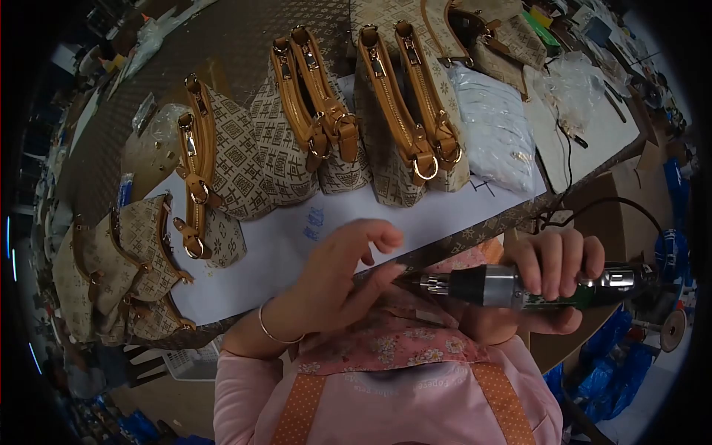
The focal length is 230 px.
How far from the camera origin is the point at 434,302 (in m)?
0.420

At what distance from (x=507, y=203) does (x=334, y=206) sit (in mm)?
295

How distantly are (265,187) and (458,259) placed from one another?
41.5cm

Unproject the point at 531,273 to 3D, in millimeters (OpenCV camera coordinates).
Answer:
(118, 32, 121)

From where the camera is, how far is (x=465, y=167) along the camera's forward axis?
30.0 centimetres

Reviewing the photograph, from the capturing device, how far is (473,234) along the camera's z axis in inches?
13.26

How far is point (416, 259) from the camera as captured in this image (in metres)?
0.343

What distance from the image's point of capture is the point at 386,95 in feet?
0.768

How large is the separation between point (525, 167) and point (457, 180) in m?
0.140

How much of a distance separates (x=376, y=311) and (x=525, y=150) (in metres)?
0.385

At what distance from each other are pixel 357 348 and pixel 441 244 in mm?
201

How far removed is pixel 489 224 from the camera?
1.098 feet

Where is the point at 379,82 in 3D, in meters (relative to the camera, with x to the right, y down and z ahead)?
(0.025, -0.169, 0.229)

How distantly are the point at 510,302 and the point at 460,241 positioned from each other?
210 mm

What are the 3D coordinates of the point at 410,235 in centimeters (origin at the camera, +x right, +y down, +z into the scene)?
(7.8, 1.3, 34.1)

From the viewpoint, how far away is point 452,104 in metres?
0.284

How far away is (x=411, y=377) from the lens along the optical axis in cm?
19.7

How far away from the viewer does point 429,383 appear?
0.614ft
